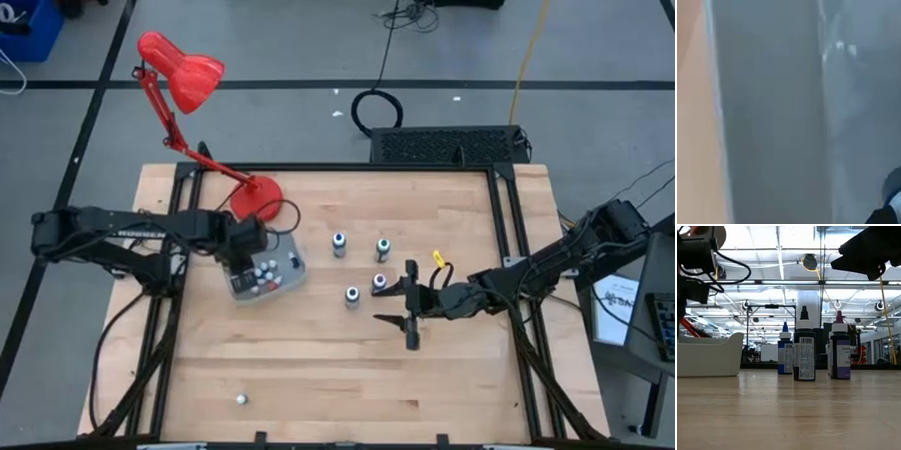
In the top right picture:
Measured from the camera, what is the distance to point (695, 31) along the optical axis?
17.9cm

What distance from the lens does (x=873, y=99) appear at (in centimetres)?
16.0

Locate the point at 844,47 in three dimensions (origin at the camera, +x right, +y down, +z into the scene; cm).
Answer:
(2.1, -2.4, 16.1)

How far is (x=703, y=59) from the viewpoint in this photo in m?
0.179

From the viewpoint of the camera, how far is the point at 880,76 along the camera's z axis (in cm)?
15.9

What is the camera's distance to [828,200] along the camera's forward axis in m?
0.166

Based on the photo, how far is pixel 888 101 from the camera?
159mm

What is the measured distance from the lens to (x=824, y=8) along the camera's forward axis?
161mm

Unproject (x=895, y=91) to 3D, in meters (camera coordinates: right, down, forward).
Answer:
(0.041, -0.008, 0.157)

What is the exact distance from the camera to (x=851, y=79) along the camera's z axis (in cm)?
16.1

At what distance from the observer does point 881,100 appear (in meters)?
0.159

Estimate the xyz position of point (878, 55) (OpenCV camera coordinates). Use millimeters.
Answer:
(34, -22, 158)
